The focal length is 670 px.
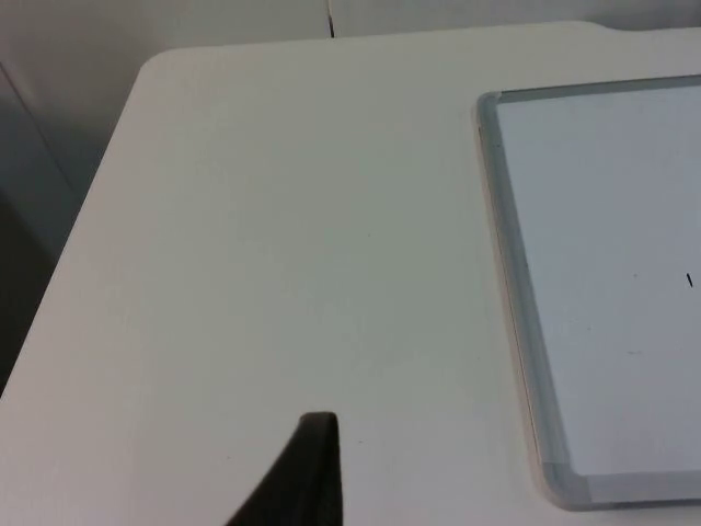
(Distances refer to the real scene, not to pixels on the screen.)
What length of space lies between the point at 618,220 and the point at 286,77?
36.0 centimetres

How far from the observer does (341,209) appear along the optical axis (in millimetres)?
553

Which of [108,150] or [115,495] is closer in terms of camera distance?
[115,495]

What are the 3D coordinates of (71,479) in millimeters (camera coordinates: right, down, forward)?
(-172, 124, 412)

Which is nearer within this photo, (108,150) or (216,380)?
(216,380)

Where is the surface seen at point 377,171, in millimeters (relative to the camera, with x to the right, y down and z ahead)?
(19, -89, 580)

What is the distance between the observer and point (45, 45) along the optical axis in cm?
73.1

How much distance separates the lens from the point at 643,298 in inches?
18.33

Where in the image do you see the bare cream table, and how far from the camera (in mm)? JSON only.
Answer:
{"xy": [275, 241], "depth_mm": 534}

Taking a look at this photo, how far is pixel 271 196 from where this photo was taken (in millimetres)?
570

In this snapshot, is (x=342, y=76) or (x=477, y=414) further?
(x=342, y=76)

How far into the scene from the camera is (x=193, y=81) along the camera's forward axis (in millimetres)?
699

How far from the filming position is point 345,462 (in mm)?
404

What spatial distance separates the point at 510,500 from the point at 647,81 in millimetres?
430

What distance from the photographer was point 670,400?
41.4 centimetres

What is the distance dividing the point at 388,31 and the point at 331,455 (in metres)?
0.694

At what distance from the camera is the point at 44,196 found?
35.39 inches

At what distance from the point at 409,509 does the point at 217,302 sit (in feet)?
0.680
